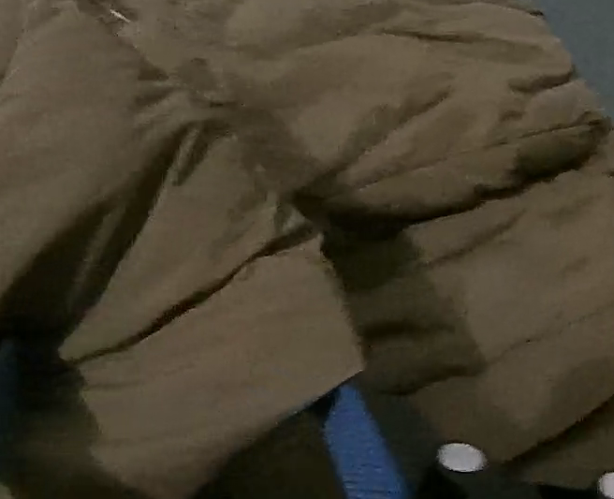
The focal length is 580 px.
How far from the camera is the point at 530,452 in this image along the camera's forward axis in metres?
0.189

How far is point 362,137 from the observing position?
0.228 metres

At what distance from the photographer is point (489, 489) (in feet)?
0.255

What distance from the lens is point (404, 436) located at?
9.0 cm

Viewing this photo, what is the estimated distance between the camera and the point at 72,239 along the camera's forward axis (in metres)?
0.125

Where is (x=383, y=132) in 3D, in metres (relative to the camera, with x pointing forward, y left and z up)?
(0.231, -0.032, 0.046)

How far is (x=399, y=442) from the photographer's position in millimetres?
91

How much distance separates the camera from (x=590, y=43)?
376mm

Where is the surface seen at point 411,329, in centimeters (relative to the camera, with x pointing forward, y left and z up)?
(21.1, -3.9, -2.9)

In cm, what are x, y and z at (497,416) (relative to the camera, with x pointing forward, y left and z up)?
(18.8, -6.8, -5.7)

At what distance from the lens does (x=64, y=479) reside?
105 millimetres

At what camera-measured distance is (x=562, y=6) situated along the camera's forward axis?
0.405 metres
